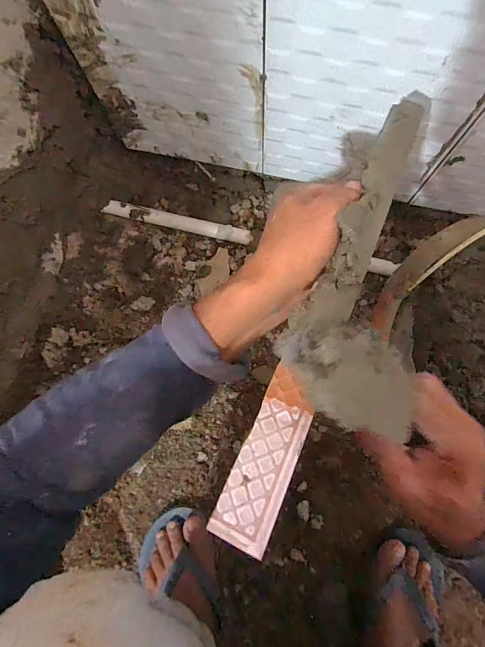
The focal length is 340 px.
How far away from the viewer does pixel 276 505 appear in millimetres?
190

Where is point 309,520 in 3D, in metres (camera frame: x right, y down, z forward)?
(0.105, 0.306, 0.544)

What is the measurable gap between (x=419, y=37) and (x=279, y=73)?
14.9cm

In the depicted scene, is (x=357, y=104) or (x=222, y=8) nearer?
(x=222, y=8)

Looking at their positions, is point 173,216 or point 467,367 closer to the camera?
point 467,367

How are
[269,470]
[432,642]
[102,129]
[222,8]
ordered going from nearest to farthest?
[269,470] < [222,8] < [432,642] < [102,129]

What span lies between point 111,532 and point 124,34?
0.693 m

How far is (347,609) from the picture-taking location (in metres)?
0.510

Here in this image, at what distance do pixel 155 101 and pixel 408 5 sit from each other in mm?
341

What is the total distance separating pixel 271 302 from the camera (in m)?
0.239

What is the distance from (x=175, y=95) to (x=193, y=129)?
0.063m

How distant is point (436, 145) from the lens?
425mm

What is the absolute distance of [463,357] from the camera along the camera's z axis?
0.401 meters

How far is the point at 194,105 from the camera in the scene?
1.544ft

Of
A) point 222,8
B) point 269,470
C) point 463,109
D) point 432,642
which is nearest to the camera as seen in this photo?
point 269,470

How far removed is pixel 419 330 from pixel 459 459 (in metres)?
0.218

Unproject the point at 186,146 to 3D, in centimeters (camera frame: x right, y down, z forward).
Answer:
(-9.6, -30.5, 56.9)

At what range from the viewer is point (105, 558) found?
0.544 metres

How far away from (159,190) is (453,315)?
0.540 m

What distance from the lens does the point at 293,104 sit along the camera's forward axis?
0.423 metres

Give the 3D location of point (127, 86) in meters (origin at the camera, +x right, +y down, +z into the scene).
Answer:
(-0.162, -0.335, 0.466)

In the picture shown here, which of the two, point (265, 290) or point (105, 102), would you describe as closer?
point (265, 290)

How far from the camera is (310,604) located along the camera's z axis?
524mm
